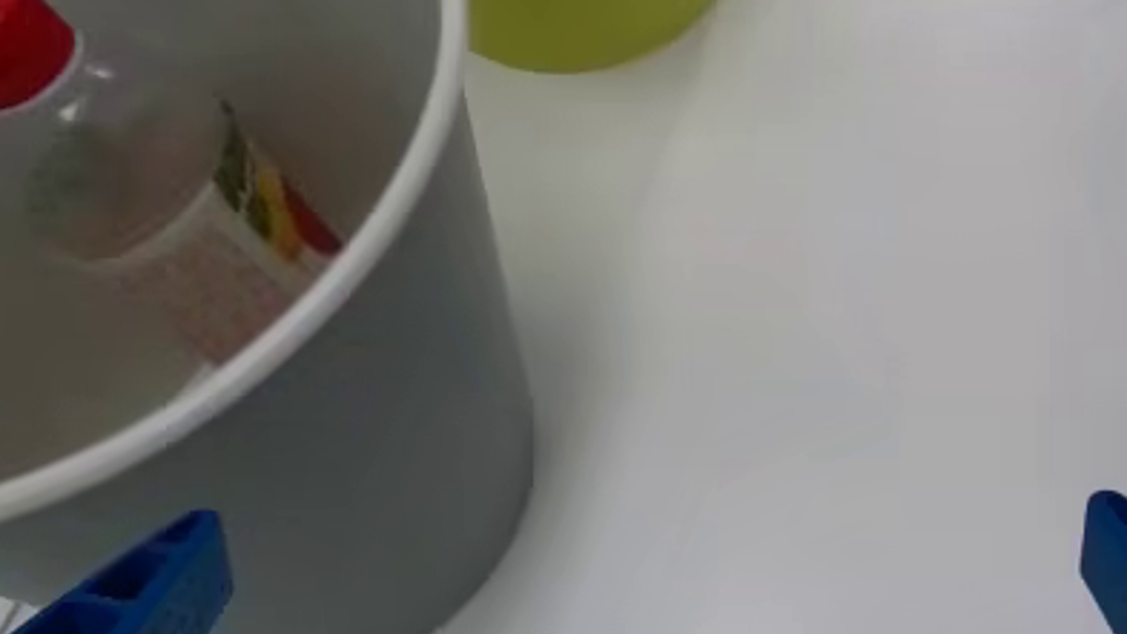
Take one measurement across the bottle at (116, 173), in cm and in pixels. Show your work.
Actual size ≈ 5.6 cm
Endpoints: (60, 255), (181, 81)
Size in the image = √((181 - 60)² + (255 - 81)²) = 212 px
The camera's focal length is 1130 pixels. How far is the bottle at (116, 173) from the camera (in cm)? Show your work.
Depth = focal length × actual size / size in the image = 1130 × 5.6 / 212 = 29.8 cm
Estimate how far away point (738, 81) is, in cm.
50.4
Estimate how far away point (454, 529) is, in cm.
33.5
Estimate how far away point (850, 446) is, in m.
0.406
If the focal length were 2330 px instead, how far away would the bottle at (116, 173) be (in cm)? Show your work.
Depth = focal length × actual size / size in the image = 2330 × 5.6 / 212 = 61.5 cm
